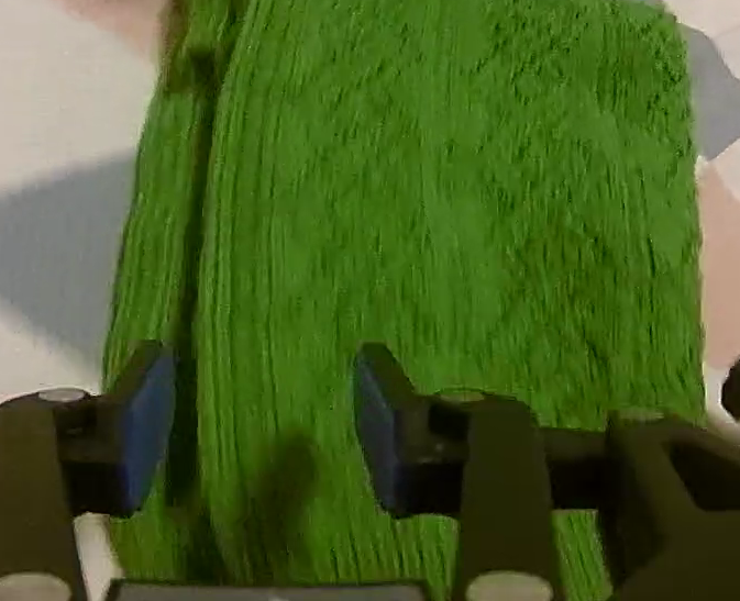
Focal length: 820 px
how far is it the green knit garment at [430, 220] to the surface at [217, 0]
10.2 centimetres
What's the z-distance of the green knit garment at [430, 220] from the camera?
25.8 centimetres
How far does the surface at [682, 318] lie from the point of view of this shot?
27.2 centimetres
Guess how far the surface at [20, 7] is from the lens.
26.2 centimetres
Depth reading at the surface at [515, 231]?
26.9 centimetres
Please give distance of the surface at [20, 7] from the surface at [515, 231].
19.1 centimetres
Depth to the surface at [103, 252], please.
24.3 centimetres
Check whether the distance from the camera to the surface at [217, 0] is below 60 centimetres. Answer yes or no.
yes
